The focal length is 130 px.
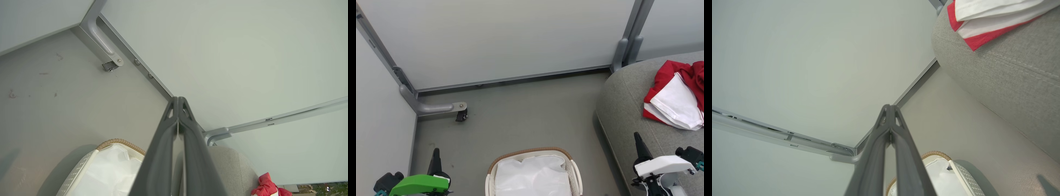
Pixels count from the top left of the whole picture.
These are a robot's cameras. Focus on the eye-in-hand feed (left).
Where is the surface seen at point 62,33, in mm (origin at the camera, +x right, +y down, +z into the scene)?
(-423, -224, 476)

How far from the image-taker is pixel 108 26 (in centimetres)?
58.5

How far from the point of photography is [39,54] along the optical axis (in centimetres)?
39.9

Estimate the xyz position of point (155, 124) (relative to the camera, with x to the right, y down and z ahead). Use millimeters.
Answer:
(-97, 160, 689)

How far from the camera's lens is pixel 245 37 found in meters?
0.501

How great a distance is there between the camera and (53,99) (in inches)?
15.32

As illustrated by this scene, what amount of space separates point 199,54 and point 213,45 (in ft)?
0.226

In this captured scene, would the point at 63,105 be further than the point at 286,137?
No

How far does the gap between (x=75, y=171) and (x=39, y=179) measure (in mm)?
127

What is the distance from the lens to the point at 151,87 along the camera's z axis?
0.771 metres

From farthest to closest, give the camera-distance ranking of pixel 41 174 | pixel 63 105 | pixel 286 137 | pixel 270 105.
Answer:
pixel 286 137, pixel 270 105, pixel 63 105, pixel 41 174

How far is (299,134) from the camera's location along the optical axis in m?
0.775

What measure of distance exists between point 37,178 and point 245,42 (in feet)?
2.553

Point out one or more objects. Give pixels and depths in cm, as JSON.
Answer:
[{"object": "basket", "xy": [119, 143], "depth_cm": 36.1}, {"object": "clothing", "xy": [265, 186], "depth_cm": 46.9}]

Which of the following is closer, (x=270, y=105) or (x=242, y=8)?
(x=242, y=8)

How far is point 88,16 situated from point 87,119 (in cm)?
35.3

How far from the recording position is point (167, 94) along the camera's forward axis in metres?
0.874

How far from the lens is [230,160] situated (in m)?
0.555
